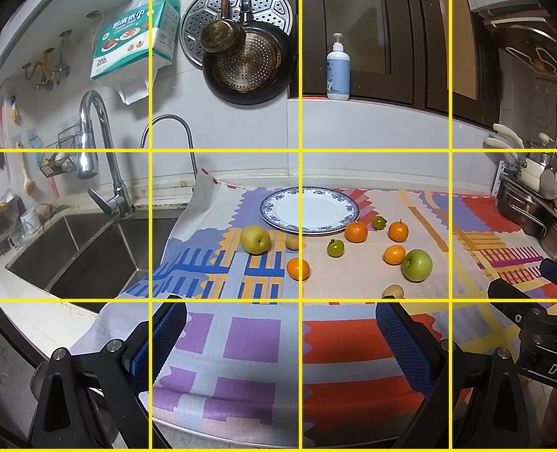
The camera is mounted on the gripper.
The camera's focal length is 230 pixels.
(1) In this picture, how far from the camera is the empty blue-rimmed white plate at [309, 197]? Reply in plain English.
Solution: The depth of the empty blue-rimmed white plate at [309, 197] is 56.0 cm.
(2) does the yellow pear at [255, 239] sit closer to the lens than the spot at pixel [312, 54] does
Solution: yes
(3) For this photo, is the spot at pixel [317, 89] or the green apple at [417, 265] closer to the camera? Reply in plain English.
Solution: Of the spot at pixel [317, 89] and the green apple at [417, 265], the shallower in depth is the green apple at [417, 265].
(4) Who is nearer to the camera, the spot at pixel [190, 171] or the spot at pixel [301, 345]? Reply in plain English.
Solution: Of the spot at pixel [190, 171] and the spot at pixel [301, 345], the lower depth value goes to the spot at pixel [301, 345].
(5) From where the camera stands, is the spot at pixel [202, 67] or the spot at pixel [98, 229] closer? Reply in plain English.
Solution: Of the two, the spot at pixel [202, 67] and the spot at pixel [98, 229], the one nearest the camera is the spot at pixel [202, 67].
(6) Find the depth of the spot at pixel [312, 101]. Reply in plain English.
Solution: The spot at pixel [312, 101] appears at a camera distance of 49.2 cm.
